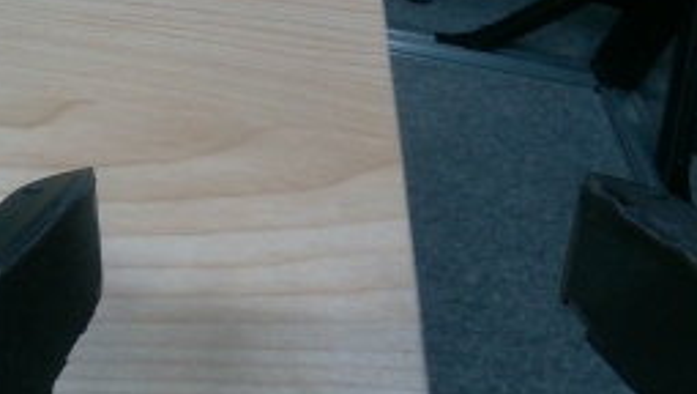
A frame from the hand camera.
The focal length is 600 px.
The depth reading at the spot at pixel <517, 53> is 136 centimeters.
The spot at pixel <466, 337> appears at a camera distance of 87 centimeters.
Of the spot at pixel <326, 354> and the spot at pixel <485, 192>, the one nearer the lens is the spot at pixel <326, 354>.
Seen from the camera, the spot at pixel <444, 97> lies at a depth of 123 centimeters.
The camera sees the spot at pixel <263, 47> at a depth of 19 centimeters.
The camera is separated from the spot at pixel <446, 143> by 113 centimeters.
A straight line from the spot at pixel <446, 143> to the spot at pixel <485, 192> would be 12 centimeters long.
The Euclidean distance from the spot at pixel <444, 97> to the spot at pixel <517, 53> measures 25 centimeters.
